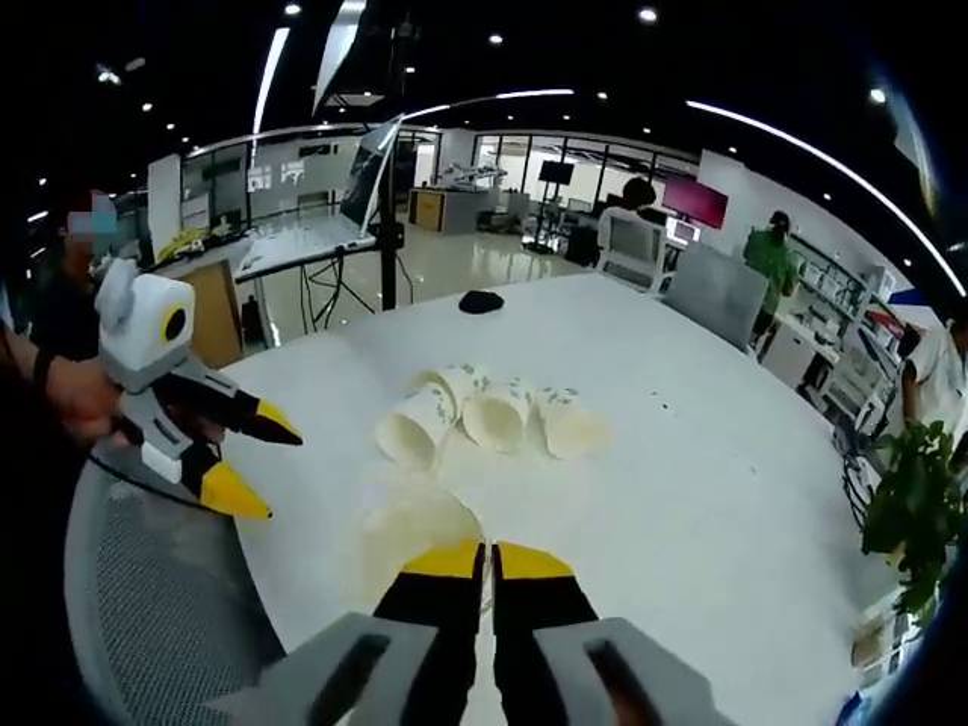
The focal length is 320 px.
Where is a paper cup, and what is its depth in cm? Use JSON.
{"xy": [412, 431], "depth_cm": 30.9}
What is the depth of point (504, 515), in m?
0.302
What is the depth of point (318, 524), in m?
0.261
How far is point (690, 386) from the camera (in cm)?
54.1
